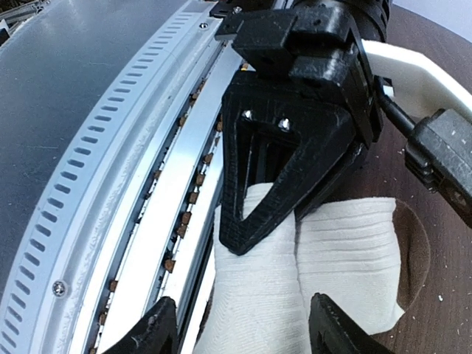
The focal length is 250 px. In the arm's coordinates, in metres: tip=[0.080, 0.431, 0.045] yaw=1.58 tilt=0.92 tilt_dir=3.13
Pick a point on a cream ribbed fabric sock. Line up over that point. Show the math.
Cream ribbed fabric sock: at (258, 313)
Going straight down, the gripper lands at: (243, 309)
Offset right in the picture ≈ 0.007 m
Offset up in the picture ≈ -0.002 m
Picture right, in the arm's axes = (cos(yaw), sin(yaw)) = (cos(1.58), sin(1.58)) = (-0.009, 1.000)
Picture up, in the arm's axes = (-sin(yaw), cos(yaw)) = (-1.000, -0.009)
Move = offset right · picture right + offset up · picture up = 0.007 · (-0.009, 1.000) + (-0.002) · (-1.000, -0.009) = (0.002, 0.007) m
Goal = tip + move = (0.080, 0.431) + (0.002, 0.007) = (0.082, 0.438) m
Distance to move = √(0.002² + 0.007²) = 0.007 m
Already lined up (within 0.02 m)? 0.007 < 0.02, so yes
